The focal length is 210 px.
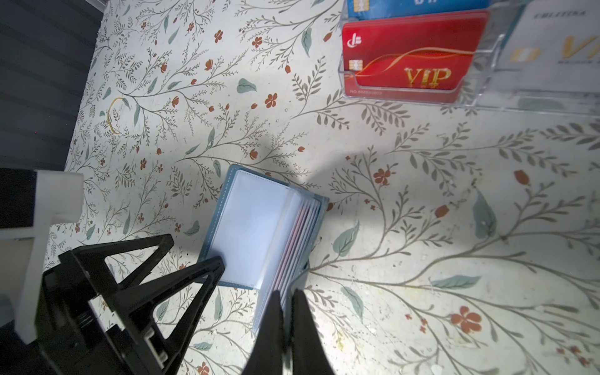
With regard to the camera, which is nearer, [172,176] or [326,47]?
[326,47]

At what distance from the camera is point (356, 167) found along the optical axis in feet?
0.615

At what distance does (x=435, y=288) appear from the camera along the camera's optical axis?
151mm

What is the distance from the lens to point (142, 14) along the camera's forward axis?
399mm

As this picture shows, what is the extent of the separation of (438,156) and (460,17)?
8.2 centimetres

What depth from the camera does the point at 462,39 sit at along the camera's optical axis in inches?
5.10

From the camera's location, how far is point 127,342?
121mm

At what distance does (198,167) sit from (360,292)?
229 mm

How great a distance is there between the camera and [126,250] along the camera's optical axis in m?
0.211

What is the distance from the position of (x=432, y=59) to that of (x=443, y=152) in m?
0.063

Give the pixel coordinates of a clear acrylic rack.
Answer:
(470, 74)

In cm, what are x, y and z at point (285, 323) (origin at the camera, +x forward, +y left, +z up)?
(7.5, 0.1, -4.7)

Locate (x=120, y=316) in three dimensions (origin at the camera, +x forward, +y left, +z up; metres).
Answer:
(0.114, 0.092, -0.068)

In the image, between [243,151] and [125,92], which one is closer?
[243,151]

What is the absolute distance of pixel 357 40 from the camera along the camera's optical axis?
15.8 centimetres

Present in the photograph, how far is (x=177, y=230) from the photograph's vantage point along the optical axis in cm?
27.6

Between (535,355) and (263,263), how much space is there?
0.611ft

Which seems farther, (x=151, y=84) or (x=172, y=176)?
(x=151, y=84)
